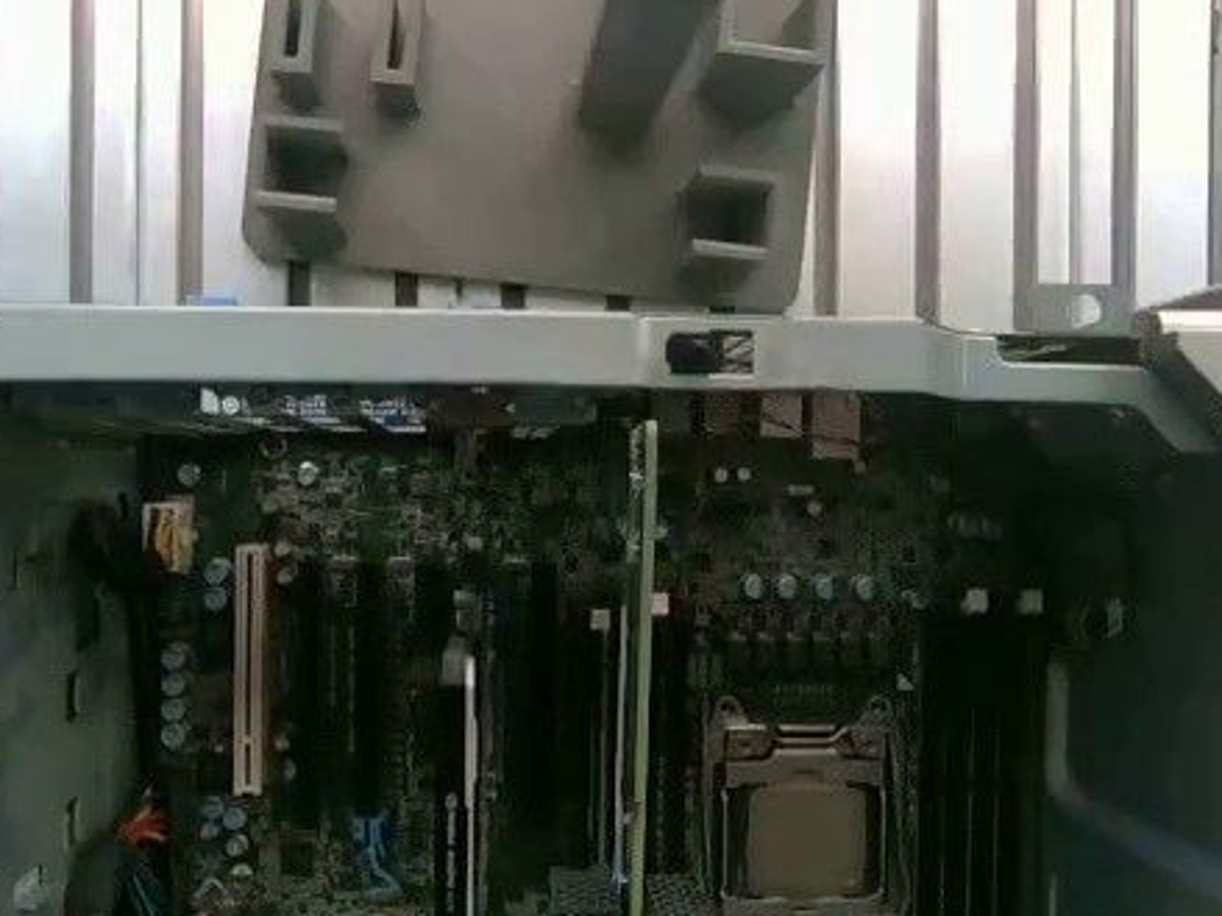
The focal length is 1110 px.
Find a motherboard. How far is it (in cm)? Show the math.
Location: (519, 694)
Opposite edges: (149, 730), (1025, 717)
Size in the image = sqrt((1025 - 149)**2 + (730 - 717)**2) = 876 px
Physical size ~ 31.8 cm
Distance from the camera = focal length * physical size / size in the image = 1110 * 31.8 / 876 = 40.3 cm
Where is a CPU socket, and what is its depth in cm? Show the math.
Location: (803, 806)
Opposite edges: (711, 836), (892, 836)
Size in the image = 892 - 711 = 181 px
Physical size ~ 6.6 cm
Distance from the camera = focal length * physical size / size in the image = 1110 * 6.6 / 181 = 40.5 cm
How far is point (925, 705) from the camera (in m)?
0.41
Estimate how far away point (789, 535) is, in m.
0.40
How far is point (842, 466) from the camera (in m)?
0.40
